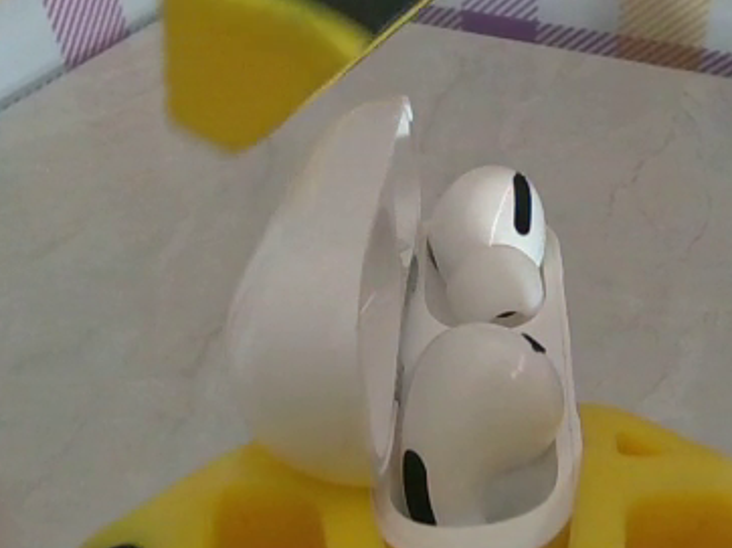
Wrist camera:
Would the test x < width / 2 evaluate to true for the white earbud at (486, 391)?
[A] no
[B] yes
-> A
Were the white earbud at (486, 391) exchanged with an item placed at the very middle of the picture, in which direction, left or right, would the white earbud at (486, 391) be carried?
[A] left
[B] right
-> A
